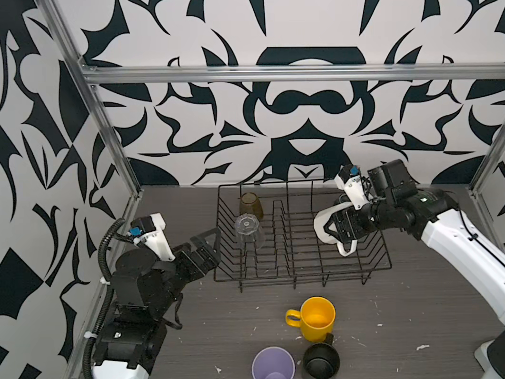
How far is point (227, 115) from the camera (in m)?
1.078
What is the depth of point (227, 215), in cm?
107.5
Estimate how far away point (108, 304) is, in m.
0.537
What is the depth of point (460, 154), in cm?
118.4
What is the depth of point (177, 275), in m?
0.622
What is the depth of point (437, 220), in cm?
55.4
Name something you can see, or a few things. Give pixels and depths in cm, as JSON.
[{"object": "amber textured glass cup", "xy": [250, 204], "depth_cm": 105.8}, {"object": "lavender plastic cup", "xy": [273, 367], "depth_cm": 73.5}, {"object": "clear glass cup", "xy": [248, 226], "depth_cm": 98.5}, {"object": "black mug", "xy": [321, 362], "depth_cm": 85.4}, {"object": "yellow mug", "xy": [315, 317], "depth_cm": 91.8}]
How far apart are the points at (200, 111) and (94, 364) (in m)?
0.771
